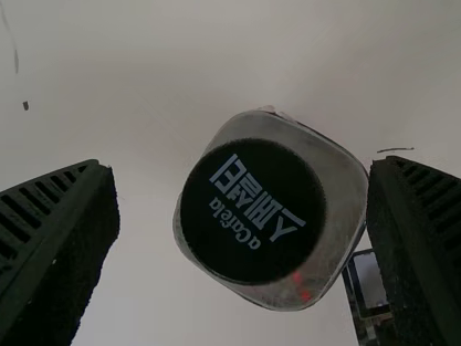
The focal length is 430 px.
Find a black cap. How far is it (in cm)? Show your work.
Location: (252, 201)
Opposite edges: (186, 182), (316, 240)
Size in the image = sqrt((316 - 186)^2 + (240 - 182)^2) = 142 px
Physical size: about 3.8 cm
Depth = focal length * physical size / size in the image = 430 * 3.8 / 142 = 11.5 cm
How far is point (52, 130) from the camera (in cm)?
30.3
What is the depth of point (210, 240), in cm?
11.3
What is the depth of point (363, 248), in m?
0.27
